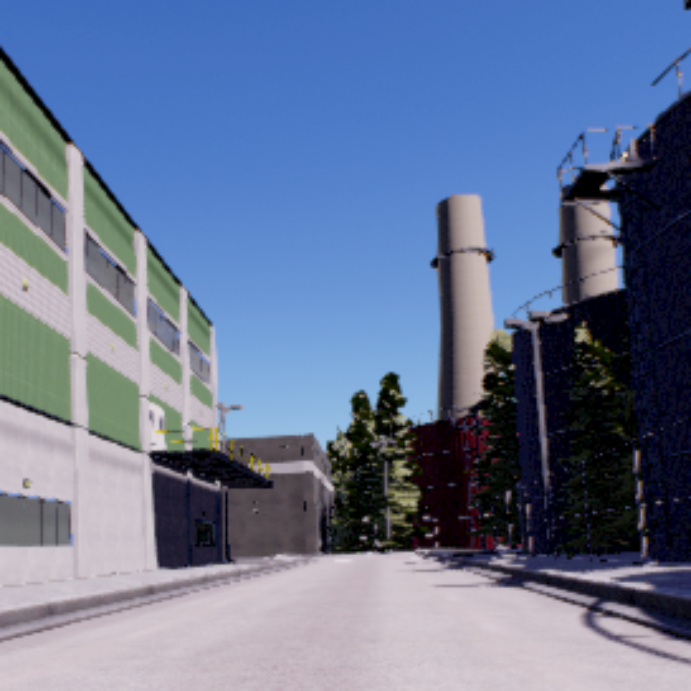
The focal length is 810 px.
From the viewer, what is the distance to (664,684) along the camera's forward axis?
4.93m

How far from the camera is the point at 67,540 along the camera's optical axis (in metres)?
24.8

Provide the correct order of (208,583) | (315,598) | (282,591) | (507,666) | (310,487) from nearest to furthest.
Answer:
(507,666), (315,598), (282,591), (208,583), (310,487)

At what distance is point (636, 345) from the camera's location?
25.5 metres

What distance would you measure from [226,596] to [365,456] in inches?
2537

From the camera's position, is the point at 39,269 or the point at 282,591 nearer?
the point at 282,591

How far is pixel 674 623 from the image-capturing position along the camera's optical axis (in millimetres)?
7687

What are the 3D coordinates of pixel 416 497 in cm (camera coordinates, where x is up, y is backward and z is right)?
(-1427, -7477, 613)

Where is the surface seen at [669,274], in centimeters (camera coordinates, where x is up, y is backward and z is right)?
(167, -2446, 861)

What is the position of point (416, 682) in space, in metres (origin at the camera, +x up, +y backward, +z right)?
(-2.18, -5.08, 0.45)

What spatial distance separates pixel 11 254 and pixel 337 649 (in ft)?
63.4

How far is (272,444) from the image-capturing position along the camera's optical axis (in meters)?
74.0

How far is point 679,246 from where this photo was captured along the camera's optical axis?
24055 mm

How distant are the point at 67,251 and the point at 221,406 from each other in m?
24.1

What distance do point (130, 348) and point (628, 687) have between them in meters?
30.9

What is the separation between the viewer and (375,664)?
5875mm

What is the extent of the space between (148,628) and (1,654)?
2.33 metres

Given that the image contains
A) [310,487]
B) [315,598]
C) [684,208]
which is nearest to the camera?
[315,598]

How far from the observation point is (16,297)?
895 inches

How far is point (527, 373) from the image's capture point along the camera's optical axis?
45.8m

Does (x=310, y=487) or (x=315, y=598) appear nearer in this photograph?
(x=315, y=598)

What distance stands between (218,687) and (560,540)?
39.3m

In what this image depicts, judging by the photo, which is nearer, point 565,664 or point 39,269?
point 565,664
